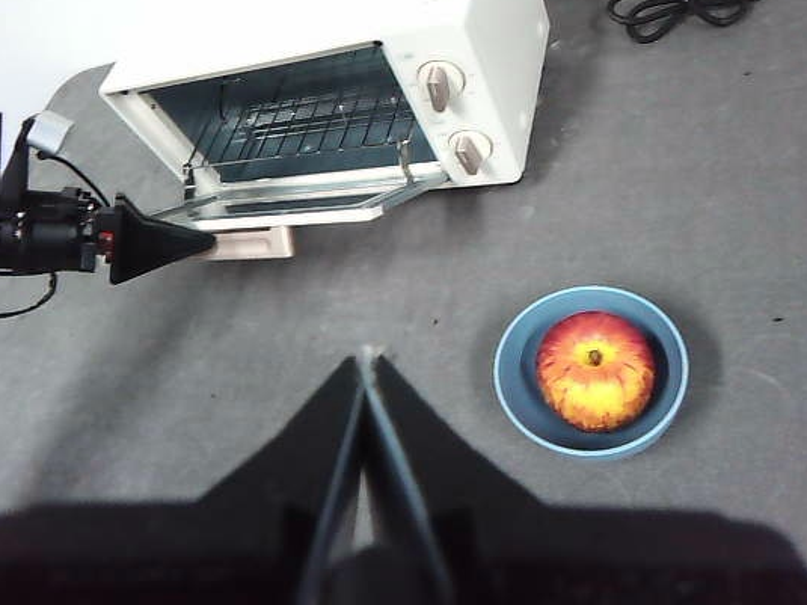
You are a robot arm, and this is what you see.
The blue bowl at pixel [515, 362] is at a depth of 0.483 meters.
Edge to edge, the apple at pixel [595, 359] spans 0.072 meters.
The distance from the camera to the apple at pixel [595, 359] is 0.440 meters.
